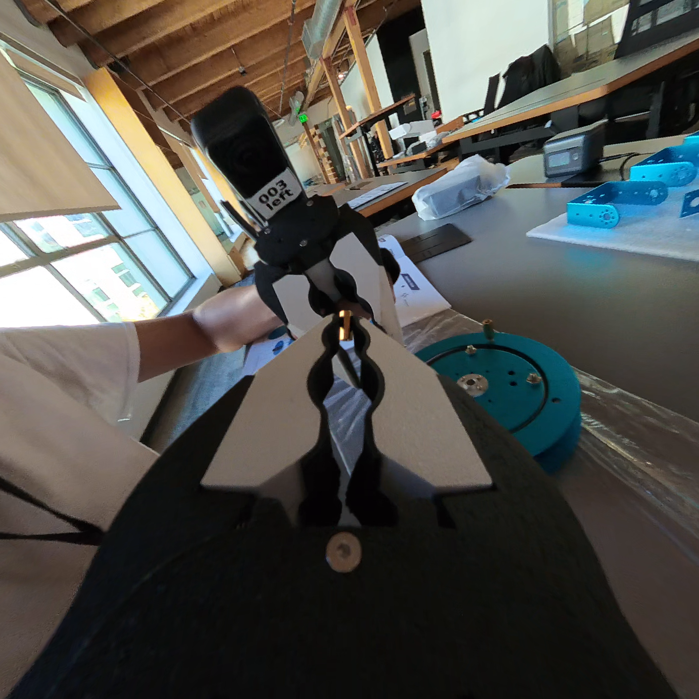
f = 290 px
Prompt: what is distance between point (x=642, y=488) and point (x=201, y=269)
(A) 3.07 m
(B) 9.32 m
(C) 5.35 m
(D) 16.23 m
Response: C

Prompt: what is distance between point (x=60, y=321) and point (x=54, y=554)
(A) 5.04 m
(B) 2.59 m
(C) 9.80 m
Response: B

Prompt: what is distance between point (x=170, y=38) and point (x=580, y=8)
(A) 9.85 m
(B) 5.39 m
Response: B

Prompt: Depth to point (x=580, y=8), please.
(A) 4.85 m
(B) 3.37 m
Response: B

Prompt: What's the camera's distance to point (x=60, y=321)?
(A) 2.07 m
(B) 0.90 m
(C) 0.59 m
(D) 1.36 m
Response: A

